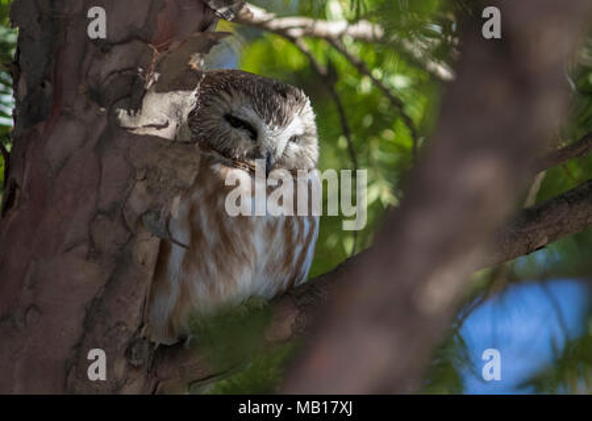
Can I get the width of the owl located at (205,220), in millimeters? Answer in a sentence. The real width of the owl located at (205,220) is roughly 82 millimeters.
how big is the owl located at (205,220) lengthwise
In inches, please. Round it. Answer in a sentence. In the real world, the longest dimension of the owl located at (205,220) is about 7 inches.
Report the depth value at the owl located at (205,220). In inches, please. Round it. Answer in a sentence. The estimated depth of the owl located at (205,220) from the camera is 25 inches.
